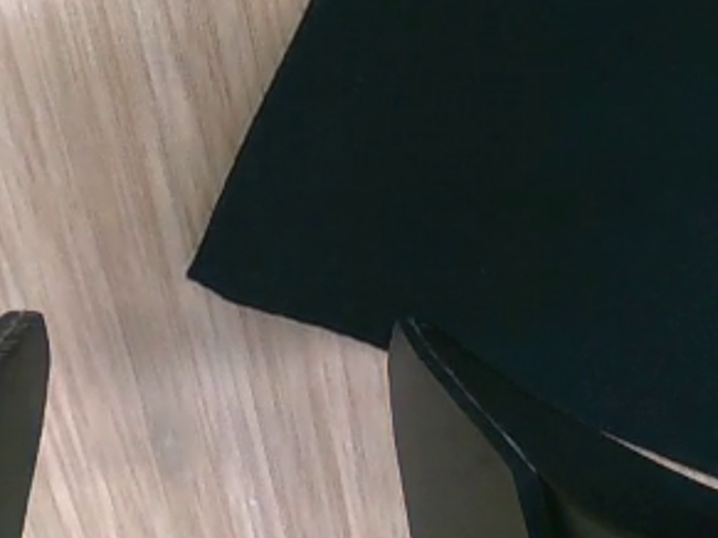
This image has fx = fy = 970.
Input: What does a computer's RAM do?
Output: It temporarily stores the data and programs the computer is currently using.
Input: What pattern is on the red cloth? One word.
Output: Black
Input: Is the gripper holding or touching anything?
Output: One finger overlaps the edge of the dark sheet in view and may be touching it, but nothing is clearly gripped between the fingers.
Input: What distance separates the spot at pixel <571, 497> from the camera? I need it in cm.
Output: 8.3
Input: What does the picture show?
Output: A flat black piece that looks like fabric lies on a light wood-grain surface, with dark gripper fingers at the bottom and left edges.
